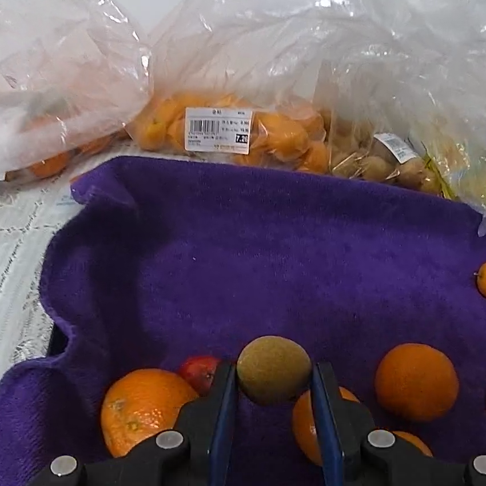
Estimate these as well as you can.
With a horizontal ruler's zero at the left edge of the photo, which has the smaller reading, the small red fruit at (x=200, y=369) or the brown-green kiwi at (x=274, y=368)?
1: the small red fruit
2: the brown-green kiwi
1
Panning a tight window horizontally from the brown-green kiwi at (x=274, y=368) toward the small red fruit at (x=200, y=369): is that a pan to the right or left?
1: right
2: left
2
